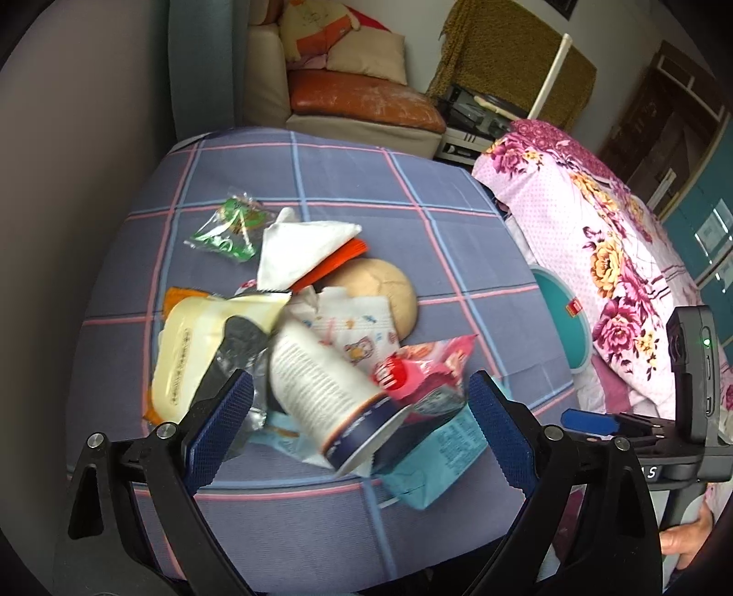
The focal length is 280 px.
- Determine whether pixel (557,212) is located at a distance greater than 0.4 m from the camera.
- yep
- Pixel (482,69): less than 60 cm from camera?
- nope
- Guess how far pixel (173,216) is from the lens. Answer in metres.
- 0.288 m
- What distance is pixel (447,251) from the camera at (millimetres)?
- 360 mm
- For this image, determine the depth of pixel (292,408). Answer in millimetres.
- 145 mm
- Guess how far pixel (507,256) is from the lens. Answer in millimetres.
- 391 mm
